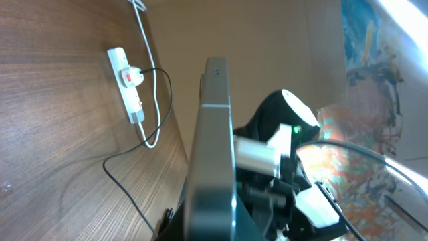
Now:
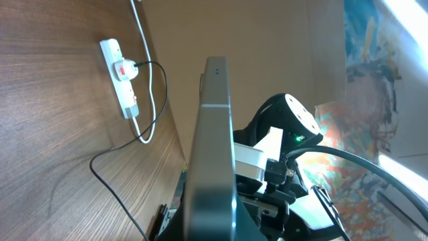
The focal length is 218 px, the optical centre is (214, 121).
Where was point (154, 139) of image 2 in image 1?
[159, 144]
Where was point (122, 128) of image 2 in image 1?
[128, 132]
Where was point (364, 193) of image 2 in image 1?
[370, 198]
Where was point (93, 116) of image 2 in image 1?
[102, 121]
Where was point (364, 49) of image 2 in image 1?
[364, 52]
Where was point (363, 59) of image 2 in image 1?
[364, 62]
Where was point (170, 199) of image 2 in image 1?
[175, 203]
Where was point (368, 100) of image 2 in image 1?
[370, 103]
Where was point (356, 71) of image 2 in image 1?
[358, 74]
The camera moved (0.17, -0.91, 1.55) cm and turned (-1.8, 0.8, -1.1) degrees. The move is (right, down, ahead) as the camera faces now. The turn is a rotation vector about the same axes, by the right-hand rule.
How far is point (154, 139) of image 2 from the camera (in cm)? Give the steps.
Match in image 1: (159, 144)
Lens distortion: small
Without the rotation = (159, 144) rotated by (1.8, -0.8, 1.1) degrees = (156, 136)
Parallax in y = 136 - 139 = -3 px, too small to triangulate
Depth ~ 75.2 cm
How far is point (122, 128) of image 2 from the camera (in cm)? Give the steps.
Match in image 1: (128, 132)
Lens distortion: small
Without the rotation = (128, 132) rotated by (1.8, -0.8, 1.1) degrees = (124, 123)
Parallax in y = 123 - 128 = -5 px, too small to triangulate
Depth ~ 55.2 cm
